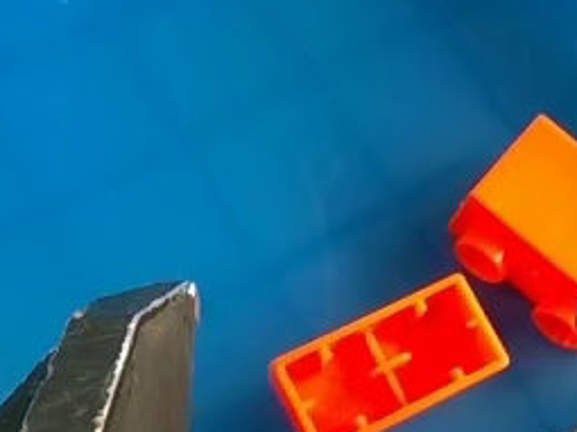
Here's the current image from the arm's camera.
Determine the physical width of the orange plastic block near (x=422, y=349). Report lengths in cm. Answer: ~1.9 cm.
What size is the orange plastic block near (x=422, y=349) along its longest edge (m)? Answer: ~0.036 m.
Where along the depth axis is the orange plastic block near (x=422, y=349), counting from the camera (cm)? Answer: ~15.4 cm.
